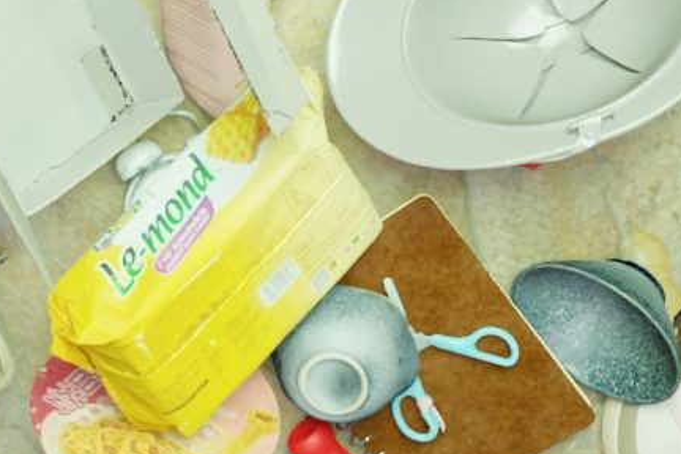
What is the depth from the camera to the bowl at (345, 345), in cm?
103.3
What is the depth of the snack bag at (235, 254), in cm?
95.4
